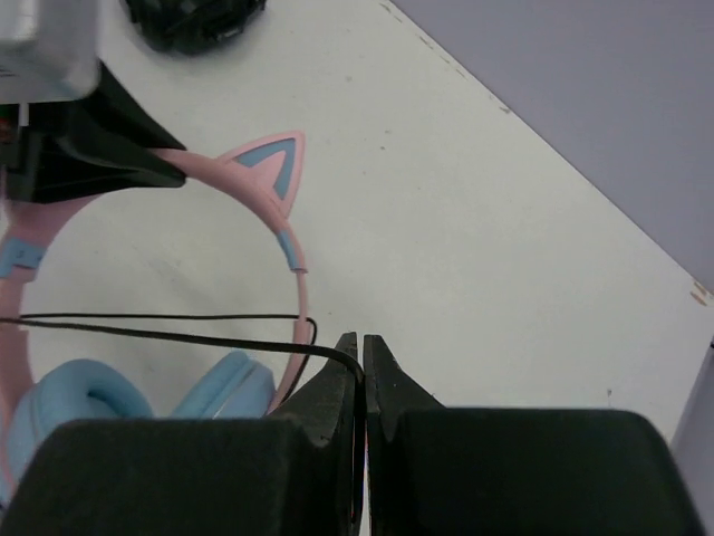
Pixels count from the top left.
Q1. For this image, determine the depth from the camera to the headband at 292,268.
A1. Depth: 25.3 cm.

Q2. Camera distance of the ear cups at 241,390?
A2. I'd estimate 25.1 cm.

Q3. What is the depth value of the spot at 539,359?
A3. Looks like 54.3 cm.

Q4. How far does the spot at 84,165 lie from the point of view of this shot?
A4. It's roughly 21.5 cm from the lens.

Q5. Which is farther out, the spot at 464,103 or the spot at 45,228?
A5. The spot at 464,103 is farther.

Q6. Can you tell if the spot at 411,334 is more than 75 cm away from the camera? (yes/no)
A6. no

